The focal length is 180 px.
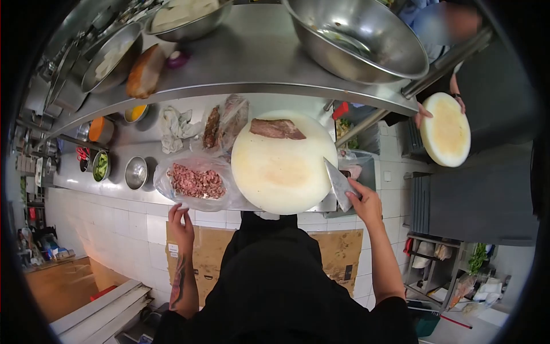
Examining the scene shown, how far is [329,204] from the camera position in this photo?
0.820 metres

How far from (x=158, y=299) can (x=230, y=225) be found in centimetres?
120.5

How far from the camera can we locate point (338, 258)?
1.415m

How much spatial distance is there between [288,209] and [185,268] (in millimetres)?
392

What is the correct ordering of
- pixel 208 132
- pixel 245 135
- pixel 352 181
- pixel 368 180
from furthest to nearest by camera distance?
pixel 368 180
pixel 208 132
pixel 245 135
pixel 352 181

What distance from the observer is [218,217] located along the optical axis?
1433 mm

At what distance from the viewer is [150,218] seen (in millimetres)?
1320

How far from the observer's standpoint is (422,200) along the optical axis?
116.4cm

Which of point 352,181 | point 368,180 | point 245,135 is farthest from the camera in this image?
point 368,180

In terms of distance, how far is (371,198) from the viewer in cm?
46.0

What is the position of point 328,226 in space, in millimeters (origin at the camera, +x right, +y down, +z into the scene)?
(470, 442, 1490)

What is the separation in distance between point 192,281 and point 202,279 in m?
1.145

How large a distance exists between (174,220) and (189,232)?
0.066m

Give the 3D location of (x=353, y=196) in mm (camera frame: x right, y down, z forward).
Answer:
(246, 65, 524)

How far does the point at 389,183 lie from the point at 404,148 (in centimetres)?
39.6

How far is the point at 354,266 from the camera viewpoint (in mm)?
1389

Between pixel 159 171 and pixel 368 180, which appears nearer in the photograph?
pixel 159 171

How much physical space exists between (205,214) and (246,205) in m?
0.991

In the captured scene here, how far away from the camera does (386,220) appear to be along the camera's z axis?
1.542m

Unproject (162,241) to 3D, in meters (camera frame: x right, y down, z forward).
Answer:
(-1.064, 0.609, 1.331)

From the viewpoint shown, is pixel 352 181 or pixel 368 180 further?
pixel 368 180

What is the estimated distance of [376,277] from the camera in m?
0.379

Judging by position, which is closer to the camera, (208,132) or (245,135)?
(245,135)
